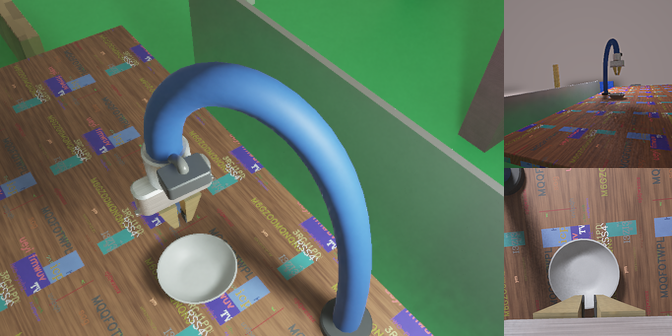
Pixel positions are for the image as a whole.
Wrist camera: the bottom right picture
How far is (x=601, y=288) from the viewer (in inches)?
13.52

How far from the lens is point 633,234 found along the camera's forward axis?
34.6 cm

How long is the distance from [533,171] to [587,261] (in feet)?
0.763

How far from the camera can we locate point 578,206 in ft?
1.139

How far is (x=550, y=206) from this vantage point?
35.0cm

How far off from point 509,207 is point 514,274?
15.2cm

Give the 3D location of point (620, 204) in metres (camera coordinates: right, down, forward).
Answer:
(0.072, -0.105, 0.343)

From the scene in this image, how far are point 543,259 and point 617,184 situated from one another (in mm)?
234

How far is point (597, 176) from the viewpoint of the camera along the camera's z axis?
0.342m

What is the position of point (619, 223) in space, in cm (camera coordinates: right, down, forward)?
(7.0, -6.3, 34.6)

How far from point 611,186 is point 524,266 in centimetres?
26.8

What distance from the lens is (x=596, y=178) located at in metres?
0.342

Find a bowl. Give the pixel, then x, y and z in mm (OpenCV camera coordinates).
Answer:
[584, 271], at (-9, 43, 351)

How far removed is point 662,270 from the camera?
348 millimetres

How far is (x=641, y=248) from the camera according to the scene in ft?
1.139
